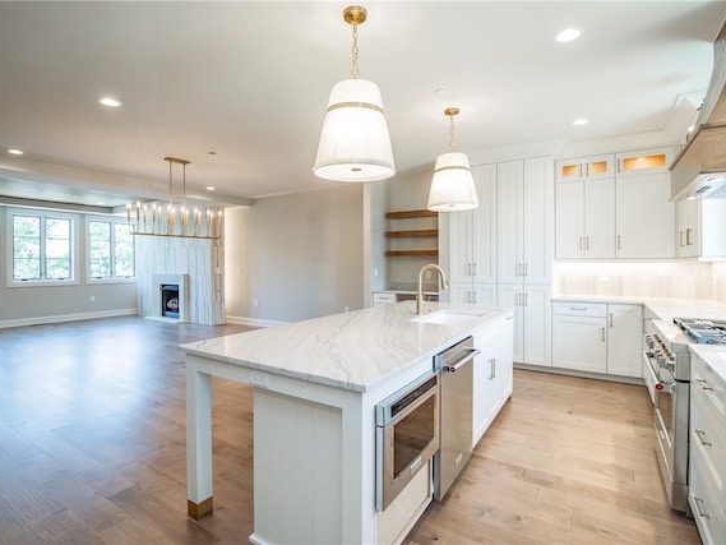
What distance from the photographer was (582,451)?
8.96 feet

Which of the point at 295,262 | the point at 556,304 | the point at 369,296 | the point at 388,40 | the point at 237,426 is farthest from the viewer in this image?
the point at 295,262

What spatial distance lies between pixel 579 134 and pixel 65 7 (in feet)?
14.8

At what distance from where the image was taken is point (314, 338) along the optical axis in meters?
2.06

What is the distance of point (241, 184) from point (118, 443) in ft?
15.7

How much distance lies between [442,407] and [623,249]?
11.7ft

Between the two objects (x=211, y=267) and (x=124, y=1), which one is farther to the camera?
(x=211, y=267)

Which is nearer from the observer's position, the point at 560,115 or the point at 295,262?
the point at 560,115

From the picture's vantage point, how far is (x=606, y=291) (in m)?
4.67

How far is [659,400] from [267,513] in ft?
7.96

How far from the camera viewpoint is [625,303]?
4091 mm

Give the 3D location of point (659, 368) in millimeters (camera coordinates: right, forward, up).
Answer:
(1772, 2367, -575)

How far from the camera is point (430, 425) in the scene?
1.89 meters

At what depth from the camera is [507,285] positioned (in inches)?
187

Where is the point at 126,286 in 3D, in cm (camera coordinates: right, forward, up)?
(-618, 978, -37)

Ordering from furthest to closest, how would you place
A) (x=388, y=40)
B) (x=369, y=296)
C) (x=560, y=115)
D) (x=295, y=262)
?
(x=295, y=262) → (x=369, y=296) → (x=560, y=115) → (x=388, y=40)

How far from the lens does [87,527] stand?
6.14 ft

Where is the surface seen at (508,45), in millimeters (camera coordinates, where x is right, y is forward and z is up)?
(919, 2469, 1442)

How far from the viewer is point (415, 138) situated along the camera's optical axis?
167 inches

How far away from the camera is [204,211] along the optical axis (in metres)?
8.39

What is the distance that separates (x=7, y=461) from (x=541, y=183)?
544 centimetres

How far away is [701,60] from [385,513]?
348 centimetres

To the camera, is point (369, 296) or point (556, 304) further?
point (369, 296)
